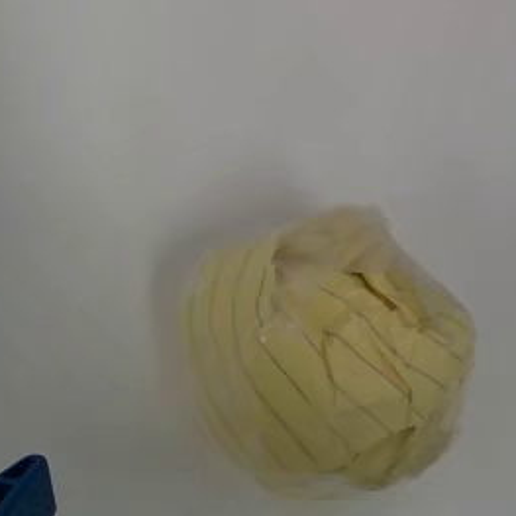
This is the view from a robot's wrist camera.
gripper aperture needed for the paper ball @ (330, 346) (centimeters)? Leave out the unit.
6.3
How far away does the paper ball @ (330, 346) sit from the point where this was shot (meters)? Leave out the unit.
0.152
